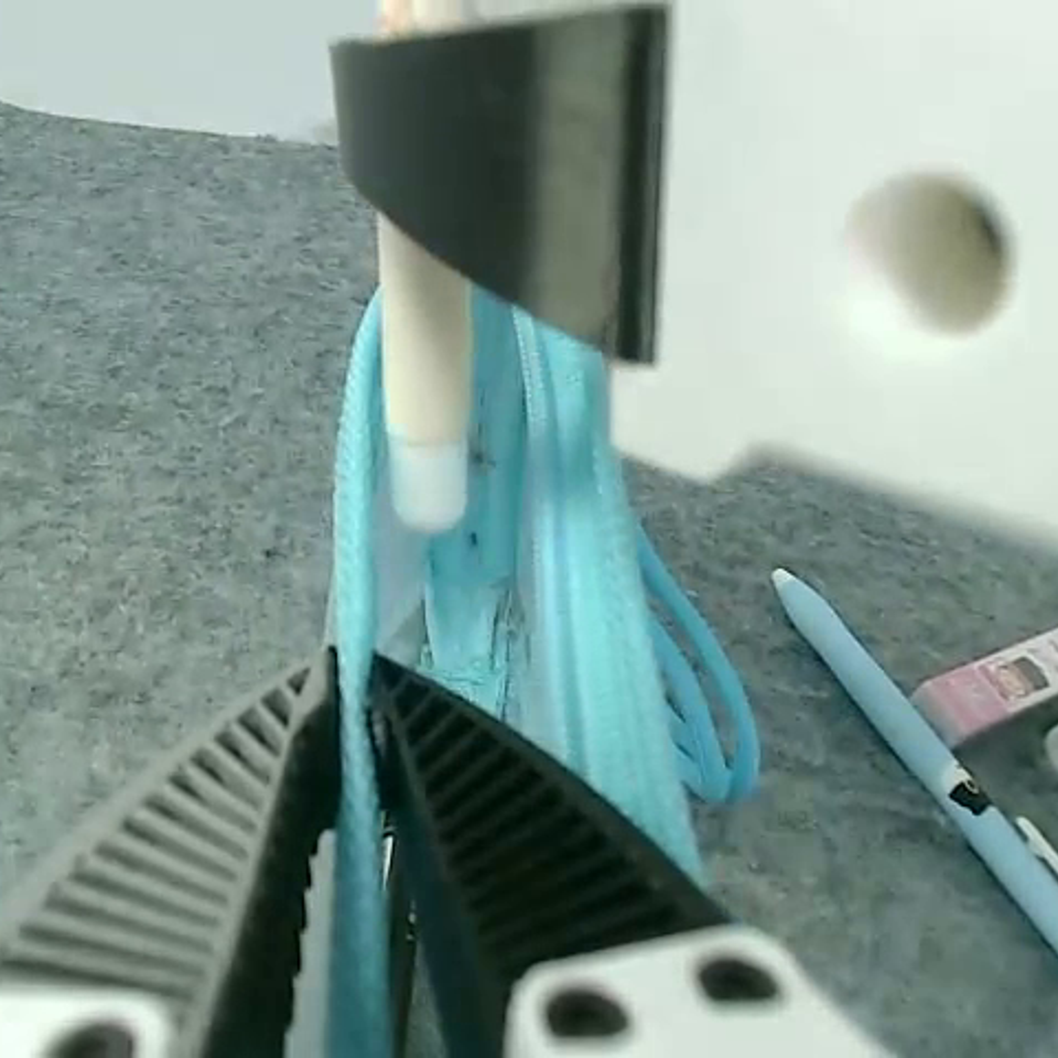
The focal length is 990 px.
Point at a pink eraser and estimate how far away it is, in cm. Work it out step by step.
Location: (977, 695)
Edge pixels: (995, 653), (1022, 711)
Size in the image = sqrt((1022 - 995)^2 + (711 - 653)^2) = 64 px
Real size ≈ 2.1 cm
Depth = focal length * real size / size in the image = 990 * 2.1 / 64 = 32.5 cm
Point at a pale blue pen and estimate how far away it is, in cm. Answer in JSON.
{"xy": [1056, 902], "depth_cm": 26.9}
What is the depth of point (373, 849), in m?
0.120
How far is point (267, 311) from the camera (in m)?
0.464
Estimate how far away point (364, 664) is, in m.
0.135
